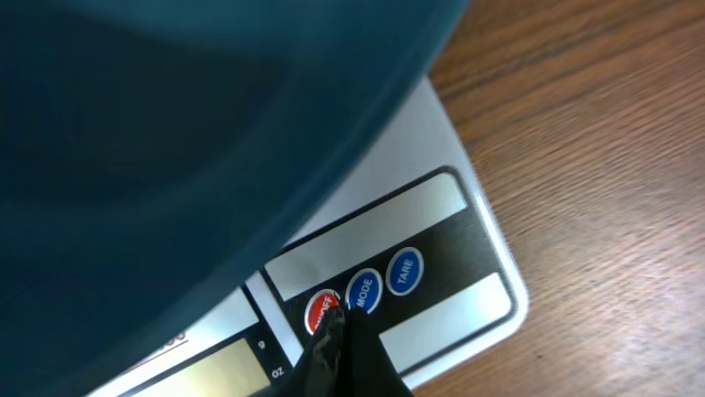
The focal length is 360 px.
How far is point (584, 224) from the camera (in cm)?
13.5
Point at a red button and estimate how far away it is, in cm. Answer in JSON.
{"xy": [324, 301], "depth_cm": 11.1}
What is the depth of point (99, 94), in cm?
10.1
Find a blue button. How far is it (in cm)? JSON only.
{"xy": [404, 269], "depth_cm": 11.3}
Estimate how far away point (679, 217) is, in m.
0.14
